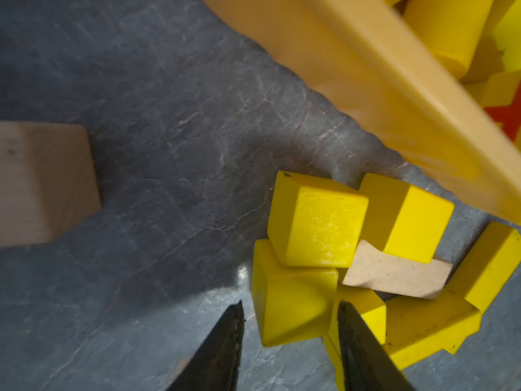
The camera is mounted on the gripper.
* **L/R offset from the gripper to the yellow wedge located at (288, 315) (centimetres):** right by 0.1
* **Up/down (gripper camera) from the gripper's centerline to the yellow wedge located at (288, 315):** up
